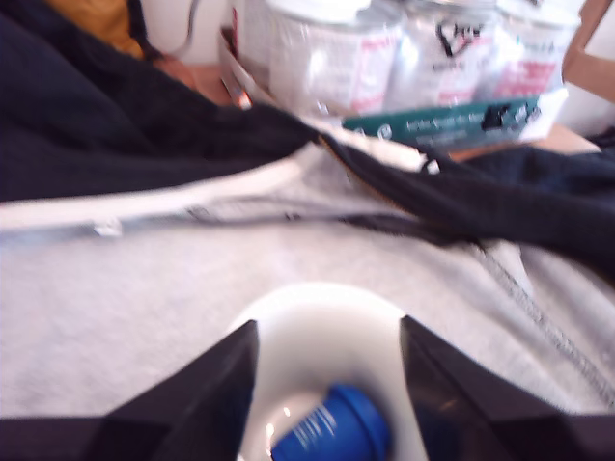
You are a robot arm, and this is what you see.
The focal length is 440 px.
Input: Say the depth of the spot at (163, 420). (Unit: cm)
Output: It's roughly 7.8 cm from the lens.
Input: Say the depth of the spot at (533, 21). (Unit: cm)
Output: It's roughly 39.6 cm from the lens.
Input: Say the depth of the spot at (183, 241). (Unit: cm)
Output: It's roughly 27.9 cm from the lens.
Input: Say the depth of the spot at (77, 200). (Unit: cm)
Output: It's roughly 24.4 cm from the lens.
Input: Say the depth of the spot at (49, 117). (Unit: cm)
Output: It's roughly 24.8 cm from the lens.
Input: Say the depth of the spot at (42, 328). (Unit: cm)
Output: It's roughly 21.9 cm from the lens.
